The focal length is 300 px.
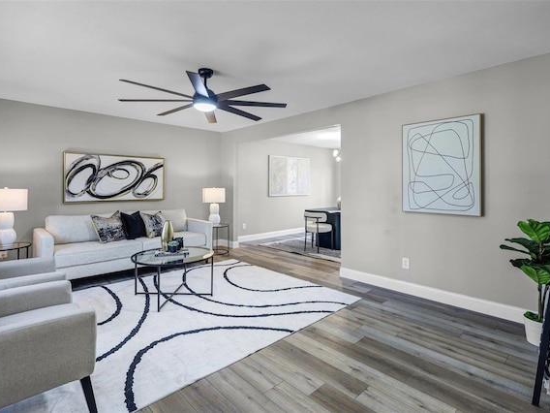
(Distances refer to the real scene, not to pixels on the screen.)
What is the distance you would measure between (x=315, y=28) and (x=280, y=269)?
3356 millimetres

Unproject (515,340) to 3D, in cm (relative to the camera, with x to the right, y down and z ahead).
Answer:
(199, 111, 256)

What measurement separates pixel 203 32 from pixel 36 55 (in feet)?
5.46

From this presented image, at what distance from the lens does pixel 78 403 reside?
1.71 meters

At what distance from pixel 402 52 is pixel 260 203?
506 centimetres

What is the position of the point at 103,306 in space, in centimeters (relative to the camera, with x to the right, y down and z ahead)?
(-182, 106, 314)

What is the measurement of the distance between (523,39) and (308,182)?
6244 mm

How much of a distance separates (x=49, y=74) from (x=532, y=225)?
15.2ft

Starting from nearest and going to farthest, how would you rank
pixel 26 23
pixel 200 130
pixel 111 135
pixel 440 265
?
pixel 26 23 < pixel 440 265 < pixel 111 135 < pixel 200 130

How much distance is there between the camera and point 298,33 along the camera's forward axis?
93.3 inches

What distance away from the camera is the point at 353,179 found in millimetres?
4147

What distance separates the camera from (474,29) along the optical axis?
92.0 inches

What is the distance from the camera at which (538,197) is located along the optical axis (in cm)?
279

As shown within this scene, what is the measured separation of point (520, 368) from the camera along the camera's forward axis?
2154 mm

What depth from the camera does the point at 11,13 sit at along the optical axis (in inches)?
80.6

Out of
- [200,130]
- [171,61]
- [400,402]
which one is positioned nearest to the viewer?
[400,402]

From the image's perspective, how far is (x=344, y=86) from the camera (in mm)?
3581

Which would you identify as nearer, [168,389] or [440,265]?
[168,389]

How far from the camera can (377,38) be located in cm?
246

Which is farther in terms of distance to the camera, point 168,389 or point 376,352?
point 376,352

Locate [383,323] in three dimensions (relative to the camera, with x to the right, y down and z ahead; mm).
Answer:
(1013, 1089, 2842)

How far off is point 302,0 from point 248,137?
157 inches

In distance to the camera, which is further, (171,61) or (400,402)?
(171,61)
